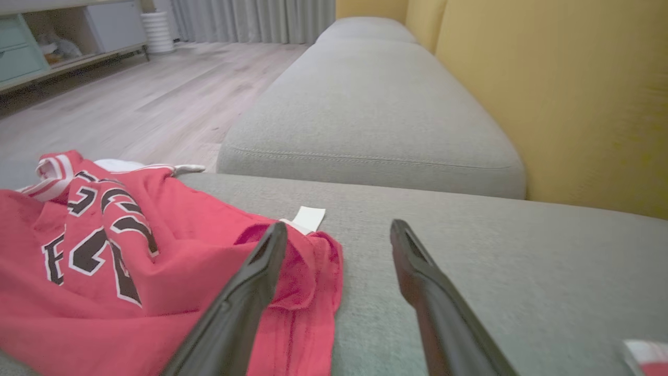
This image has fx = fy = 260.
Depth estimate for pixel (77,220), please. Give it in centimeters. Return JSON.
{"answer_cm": 19.4}

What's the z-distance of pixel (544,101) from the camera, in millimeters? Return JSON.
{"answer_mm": 433}

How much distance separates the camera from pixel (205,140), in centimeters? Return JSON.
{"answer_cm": 114.7}

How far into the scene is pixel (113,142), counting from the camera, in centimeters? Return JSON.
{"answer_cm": 113.3}

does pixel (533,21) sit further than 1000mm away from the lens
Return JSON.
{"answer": false}

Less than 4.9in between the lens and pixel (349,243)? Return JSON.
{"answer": false}

